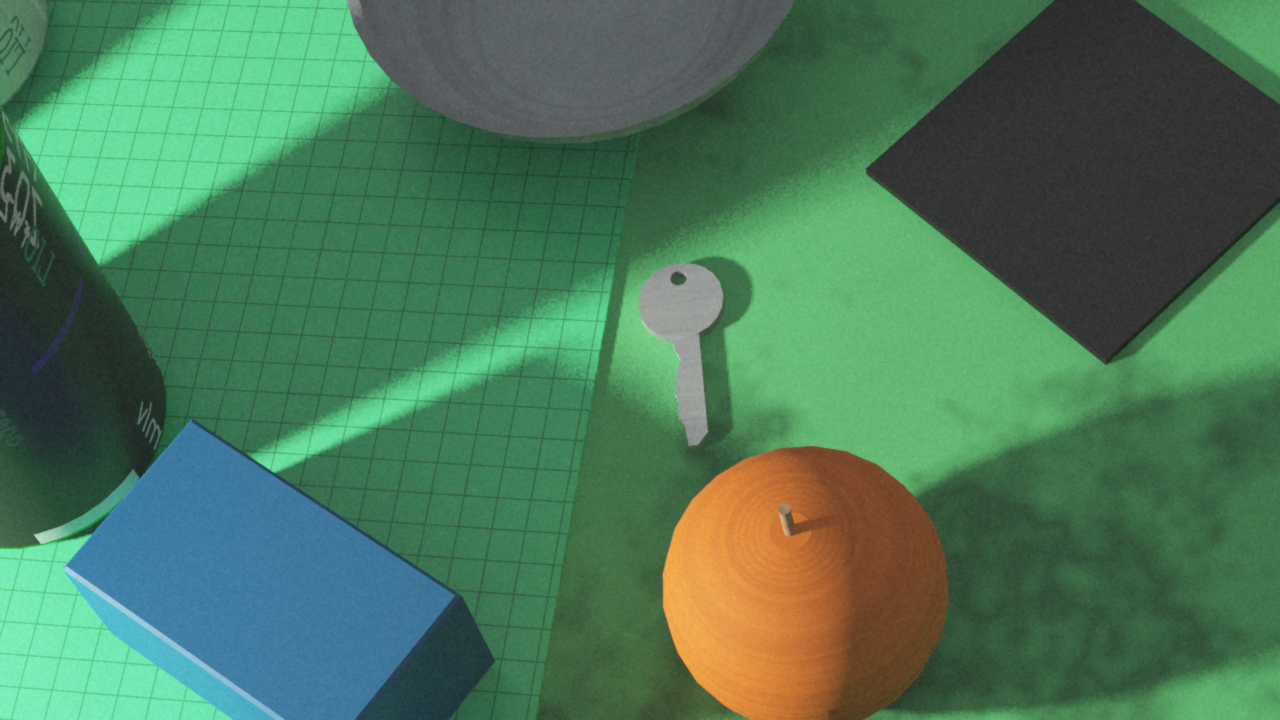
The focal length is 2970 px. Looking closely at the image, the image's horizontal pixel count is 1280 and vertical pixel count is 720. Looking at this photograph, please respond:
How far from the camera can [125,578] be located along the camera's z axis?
65.1 centimetres

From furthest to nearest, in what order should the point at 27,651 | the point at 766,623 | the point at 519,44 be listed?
the point at 519,44
the point at 27,651
the point at 766,623

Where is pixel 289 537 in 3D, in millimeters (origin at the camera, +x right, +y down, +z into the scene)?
(-77, 39, 649)

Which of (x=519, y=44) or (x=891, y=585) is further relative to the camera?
(x=519, y=44)

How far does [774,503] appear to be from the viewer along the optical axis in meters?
0.615

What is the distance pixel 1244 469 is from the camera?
66.3 centimetres

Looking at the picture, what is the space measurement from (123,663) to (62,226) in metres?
0.106

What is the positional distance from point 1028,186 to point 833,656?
15.0 centimetres

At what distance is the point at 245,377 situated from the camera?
715 mm

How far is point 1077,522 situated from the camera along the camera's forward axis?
66.3 cm

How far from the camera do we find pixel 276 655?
63.5cm

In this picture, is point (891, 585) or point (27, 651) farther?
point (27, 651)

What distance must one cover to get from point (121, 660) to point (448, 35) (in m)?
0.177

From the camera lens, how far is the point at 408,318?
0.716 m

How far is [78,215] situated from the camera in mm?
746

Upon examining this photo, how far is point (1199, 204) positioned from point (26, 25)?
0.978ft

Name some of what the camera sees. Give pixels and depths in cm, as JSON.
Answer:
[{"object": "block", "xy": [273, 596], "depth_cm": 64.2}]

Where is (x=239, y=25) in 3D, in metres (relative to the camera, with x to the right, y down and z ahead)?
(-0.103, -0.086, 0.767)
